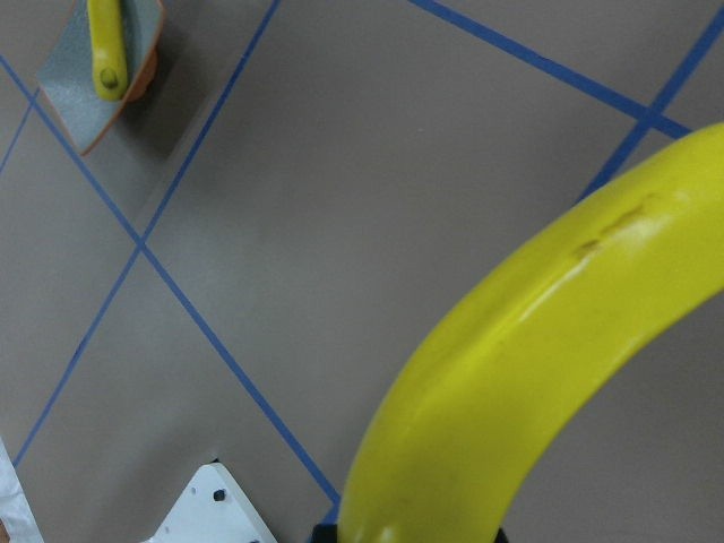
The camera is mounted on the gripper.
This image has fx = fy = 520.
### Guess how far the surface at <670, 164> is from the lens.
105 mm

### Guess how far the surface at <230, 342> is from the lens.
551 mm

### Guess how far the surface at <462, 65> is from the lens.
445 mm

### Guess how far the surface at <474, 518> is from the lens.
104 mm

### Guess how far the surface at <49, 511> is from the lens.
692 mm

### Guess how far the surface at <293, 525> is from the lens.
483 mm

